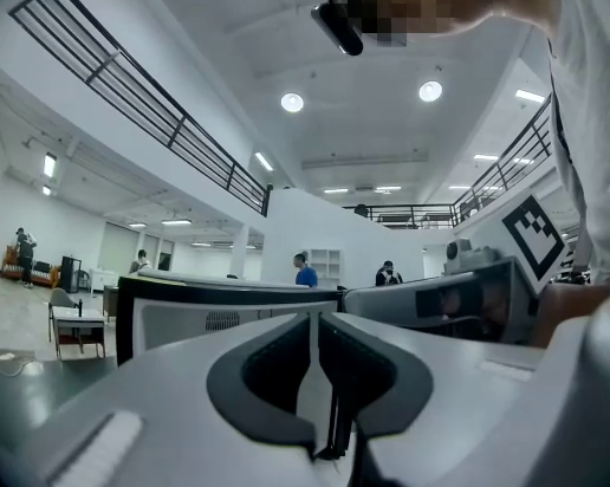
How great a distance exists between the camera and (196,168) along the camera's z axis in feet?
9.052

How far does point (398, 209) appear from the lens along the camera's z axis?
5.806 meters

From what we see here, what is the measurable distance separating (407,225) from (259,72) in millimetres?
6482

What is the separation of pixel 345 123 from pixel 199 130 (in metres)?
4.206

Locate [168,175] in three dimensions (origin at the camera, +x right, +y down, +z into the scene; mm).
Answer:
(-2010, -944, 2163)

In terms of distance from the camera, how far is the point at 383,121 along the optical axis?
444.8 cm

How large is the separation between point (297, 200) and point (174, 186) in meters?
3.109

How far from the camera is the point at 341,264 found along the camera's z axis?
4038mm

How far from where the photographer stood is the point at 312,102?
13.615ft

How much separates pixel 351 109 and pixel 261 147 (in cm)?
293.4

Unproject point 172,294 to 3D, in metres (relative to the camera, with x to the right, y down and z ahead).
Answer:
(-0.177, 0.071, 0.209)

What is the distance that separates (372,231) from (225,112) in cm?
448.2

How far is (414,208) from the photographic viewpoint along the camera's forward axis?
563.8 cm

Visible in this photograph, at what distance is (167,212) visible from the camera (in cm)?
384.0

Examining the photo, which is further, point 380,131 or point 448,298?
point 380,131

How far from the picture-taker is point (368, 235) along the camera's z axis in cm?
405.7

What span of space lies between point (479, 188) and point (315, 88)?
18.226 ft

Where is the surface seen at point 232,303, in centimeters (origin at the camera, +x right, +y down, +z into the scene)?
(-11.2, 9.3, 26.4)

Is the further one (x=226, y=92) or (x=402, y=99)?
(x=402, y=99)

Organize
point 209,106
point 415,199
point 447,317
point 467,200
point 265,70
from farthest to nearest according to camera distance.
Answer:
point 415,199
point 467,200
point 265,70
point 209,106
point 447,317

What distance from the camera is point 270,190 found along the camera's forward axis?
203.71 inches

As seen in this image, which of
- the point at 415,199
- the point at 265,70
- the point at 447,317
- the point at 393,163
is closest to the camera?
the point at 447,317
